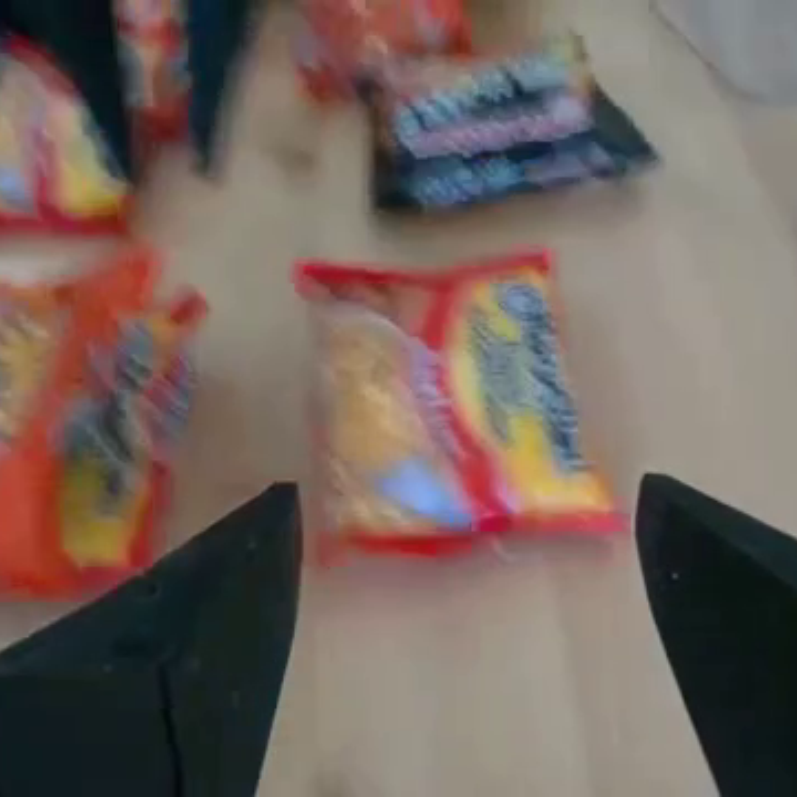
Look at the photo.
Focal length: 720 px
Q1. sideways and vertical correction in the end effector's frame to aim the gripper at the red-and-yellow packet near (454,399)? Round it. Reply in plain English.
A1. You'd move 1cm right and 4cm down.

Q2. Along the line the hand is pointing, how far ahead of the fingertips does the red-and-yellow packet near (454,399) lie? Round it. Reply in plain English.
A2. 17cm more.

